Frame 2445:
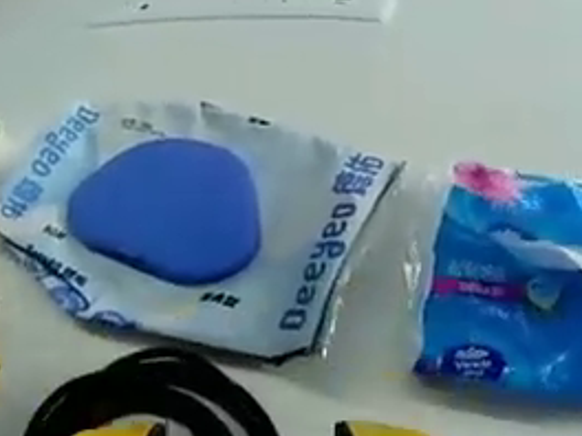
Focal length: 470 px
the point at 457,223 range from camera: 161 millimeters
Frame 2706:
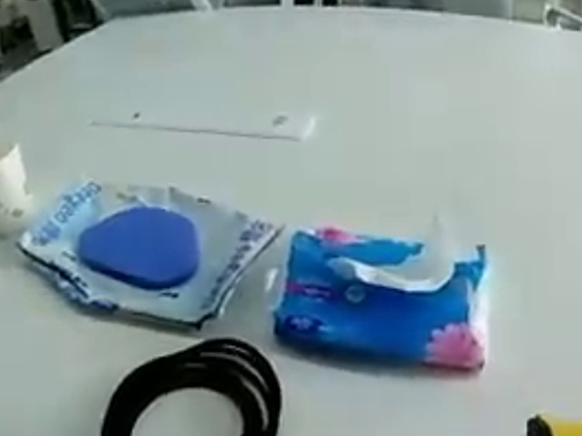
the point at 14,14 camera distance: 3742 millimeters
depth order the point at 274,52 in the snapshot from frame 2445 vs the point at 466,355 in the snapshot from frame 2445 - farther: The point at 274,52 in the snapshot from frame 2445
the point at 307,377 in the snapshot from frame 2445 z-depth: 178 millimeters
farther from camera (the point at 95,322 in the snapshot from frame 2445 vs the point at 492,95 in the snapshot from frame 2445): The point at 492,95 in the snapshot from frame 2445
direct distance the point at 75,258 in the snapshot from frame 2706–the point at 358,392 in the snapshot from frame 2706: 255 millimeters
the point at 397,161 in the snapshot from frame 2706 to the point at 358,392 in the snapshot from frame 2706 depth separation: 187 millimeters
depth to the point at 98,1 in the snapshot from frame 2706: 1212 millimeters
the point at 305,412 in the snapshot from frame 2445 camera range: 169 millimeters
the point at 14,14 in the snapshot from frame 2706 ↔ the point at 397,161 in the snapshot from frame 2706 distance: 4766 millimeters
